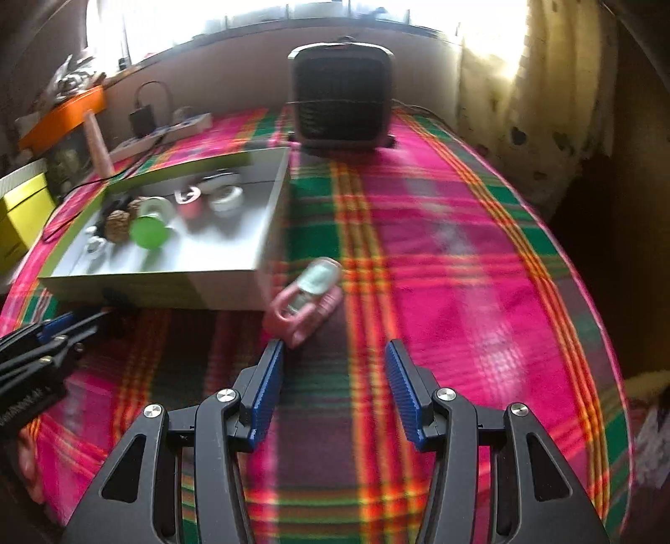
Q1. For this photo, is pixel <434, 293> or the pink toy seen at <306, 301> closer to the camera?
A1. pink toy seen at <306, 301>

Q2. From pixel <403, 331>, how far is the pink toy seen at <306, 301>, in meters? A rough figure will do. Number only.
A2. 0.05

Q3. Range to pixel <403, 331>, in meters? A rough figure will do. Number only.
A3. 0.13

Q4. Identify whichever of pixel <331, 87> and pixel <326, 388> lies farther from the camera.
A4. pixel <331, 87>

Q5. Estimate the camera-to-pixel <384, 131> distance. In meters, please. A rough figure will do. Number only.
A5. 0.25

